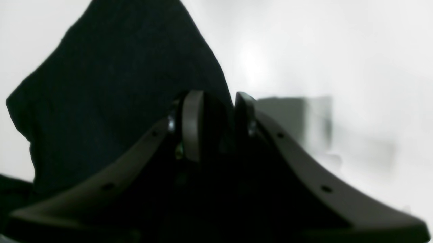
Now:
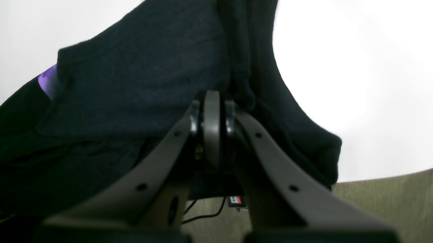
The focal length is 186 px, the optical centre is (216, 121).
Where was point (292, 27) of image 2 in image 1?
out of view
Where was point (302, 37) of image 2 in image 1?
out of view
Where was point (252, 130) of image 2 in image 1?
on the gripper
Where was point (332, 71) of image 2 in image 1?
out of view
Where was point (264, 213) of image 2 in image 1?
on the gripper
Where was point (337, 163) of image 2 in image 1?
out of view
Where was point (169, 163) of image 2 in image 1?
on the gripper
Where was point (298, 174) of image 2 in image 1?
on the gripper
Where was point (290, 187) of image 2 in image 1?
on the gripper
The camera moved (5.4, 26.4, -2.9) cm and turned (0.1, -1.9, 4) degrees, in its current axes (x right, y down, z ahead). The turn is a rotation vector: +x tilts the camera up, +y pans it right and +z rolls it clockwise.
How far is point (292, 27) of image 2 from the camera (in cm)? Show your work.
Match in image 1: out of view, so can't triangulate
Estimated depth ≈ 15.0 cm
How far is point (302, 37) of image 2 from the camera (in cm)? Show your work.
Match in image 1: out of view, so can't triangulate
Estimated depth ≈ 15.0 cm
